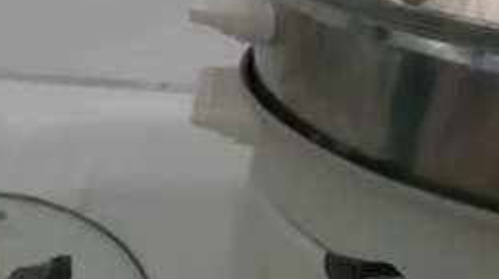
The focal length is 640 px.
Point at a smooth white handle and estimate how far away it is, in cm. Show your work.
Position in the image: (232, 6)
Opposite edges: (189, 8), (272, 8)
Size in pixels = 272 - 189 = 83 px
True size ≈ 4.3 cm
Distance = focal length × true size / size in pixels = 640 × 4.3 / 83 = 33.2 cm
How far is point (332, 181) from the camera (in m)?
0.297
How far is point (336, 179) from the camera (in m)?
0.294
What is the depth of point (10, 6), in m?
0.700
